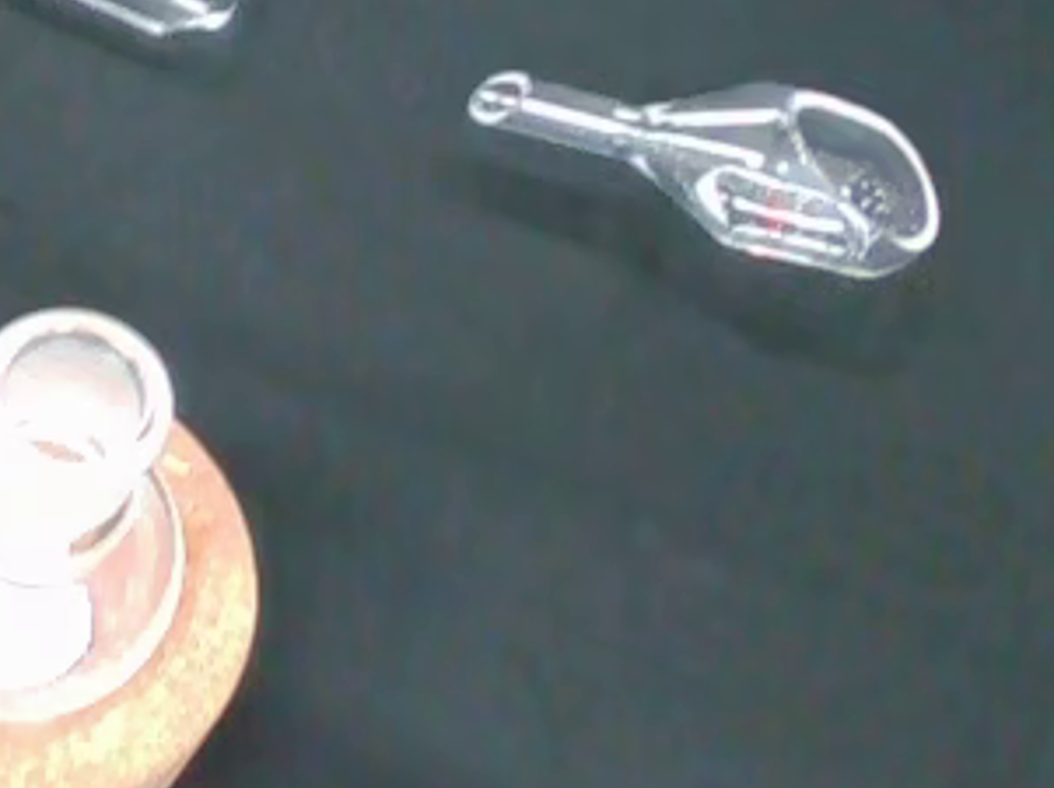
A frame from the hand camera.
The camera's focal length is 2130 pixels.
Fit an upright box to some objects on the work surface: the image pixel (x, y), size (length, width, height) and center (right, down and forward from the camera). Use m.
- clear glass weighing funnel: [779, 173], [0.106, 0.032, 0.021], [0.040, -0.050, 0.459] m

